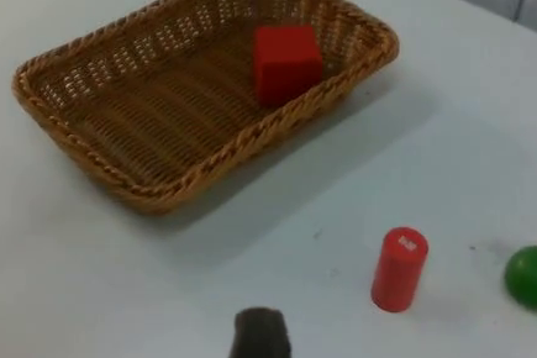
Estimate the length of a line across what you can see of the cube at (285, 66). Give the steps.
Actual size ~ 5.6 cm
Edges: (253, 68), (322, 65)
Size in the image = sqrt((322 - 253)**2 + (68 - 65)**2) = 69 px
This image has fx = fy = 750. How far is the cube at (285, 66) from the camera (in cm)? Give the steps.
Depth = focal length * actual size / size in the image = 750 * 5.6 / 69 = 60.9 cm
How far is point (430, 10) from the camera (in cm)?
78.1
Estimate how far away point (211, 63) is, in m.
0.699
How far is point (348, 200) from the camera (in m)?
0.595
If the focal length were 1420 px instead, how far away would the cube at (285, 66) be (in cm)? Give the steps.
Depth = focal length * actual size / size in the image = 1420 * 5.6 / 69 = 115.2 cm
